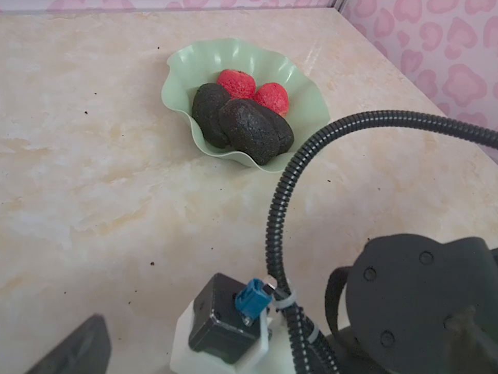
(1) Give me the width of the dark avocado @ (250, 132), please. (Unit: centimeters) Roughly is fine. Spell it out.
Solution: five centimetres
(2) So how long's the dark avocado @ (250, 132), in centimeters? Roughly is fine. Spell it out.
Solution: eight centimetres
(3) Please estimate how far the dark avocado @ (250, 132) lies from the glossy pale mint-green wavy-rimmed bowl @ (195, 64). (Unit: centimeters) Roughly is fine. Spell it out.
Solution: fifteen centimetres
